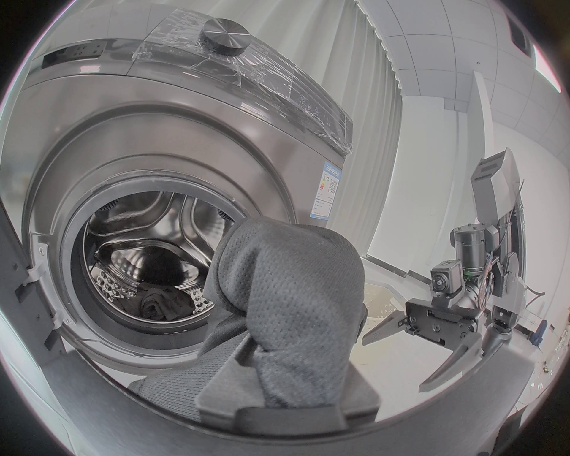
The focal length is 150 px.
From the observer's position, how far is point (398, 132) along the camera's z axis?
1.723m

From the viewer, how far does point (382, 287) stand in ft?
2.190

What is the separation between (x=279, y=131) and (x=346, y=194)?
1.147m

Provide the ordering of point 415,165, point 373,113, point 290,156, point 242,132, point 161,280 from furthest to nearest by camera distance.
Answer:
point 415,165 > point 373,113 > point 161,280 > point 290,156 > point 242,132

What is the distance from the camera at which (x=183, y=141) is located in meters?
0.133

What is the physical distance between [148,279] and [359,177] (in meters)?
1.560

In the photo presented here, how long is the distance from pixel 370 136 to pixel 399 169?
1.131 meters

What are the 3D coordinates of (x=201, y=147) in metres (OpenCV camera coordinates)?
(-0.093, -0.089, 0.147)

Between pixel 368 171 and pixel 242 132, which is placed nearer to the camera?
pixel 242 132

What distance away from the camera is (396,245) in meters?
1.955

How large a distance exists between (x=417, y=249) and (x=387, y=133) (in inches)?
63.41

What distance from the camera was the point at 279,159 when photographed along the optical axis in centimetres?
20.4

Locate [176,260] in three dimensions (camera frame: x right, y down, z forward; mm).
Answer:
(-352, 108, 432)

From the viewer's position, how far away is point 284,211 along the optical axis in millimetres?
247

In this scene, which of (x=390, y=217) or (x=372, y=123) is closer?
(x=372, y=123)

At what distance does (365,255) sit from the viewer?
7.415 feet

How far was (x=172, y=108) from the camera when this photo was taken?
0.107 meters
